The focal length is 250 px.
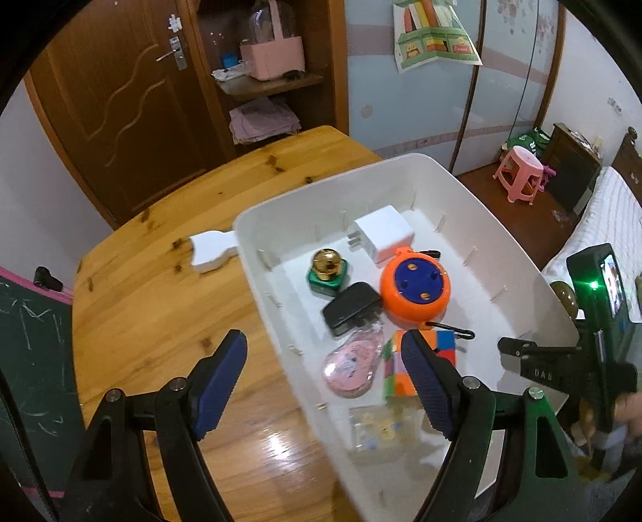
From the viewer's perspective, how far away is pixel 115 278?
31.1cm

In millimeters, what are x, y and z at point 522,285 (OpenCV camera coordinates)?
(207, 18, 191)

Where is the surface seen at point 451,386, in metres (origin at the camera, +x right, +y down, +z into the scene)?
(0.043, 0.039, 0.067)

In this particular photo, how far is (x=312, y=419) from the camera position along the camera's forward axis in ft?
0.442

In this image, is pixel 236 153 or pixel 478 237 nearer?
pixel 478 237

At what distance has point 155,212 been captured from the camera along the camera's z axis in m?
0.382

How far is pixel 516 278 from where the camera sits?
19.8 centimetres

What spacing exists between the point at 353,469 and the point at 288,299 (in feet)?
0.621

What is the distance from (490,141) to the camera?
119.6cm

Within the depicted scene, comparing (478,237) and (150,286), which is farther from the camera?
(150,286)

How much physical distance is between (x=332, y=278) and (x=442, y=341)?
0.398ft

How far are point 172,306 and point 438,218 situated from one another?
0.364 metres

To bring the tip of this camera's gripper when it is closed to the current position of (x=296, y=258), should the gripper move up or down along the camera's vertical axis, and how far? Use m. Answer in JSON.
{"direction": "up", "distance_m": 0.046}

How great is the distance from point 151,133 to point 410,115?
122.9cm

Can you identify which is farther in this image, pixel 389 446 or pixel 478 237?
pixel 478 237

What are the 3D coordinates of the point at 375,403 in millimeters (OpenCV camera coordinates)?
(51, 128, 205)

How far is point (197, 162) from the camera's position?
1.165 m

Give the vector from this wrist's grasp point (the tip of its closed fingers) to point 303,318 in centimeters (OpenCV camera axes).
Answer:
(-1.8, 1.8, 12.6)

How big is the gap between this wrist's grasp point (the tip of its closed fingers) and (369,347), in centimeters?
10.8

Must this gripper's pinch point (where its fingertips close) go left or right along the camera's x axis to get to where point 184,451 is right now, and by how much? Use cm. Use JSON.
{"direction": "left", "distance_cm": 3.4}

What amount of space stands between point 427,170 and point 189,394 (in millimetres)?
311

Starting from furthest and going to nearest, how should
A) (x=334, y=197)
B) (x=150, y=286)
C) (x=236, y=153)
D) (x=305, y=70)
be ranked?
(x=236, y=153) > (x=305, y=70) > (x=150, y=286) > (x=334, y=197)

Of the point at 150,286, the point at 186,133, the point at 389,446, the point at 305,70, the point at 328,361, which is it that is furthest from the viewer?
the point at 186,133

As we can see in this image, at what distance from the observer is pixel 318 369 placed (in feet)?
0.747

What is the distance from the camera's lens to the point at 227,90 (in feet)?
2.092

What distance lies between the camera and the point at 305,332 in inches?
9.78

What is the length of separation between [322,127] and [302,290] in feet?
1.276
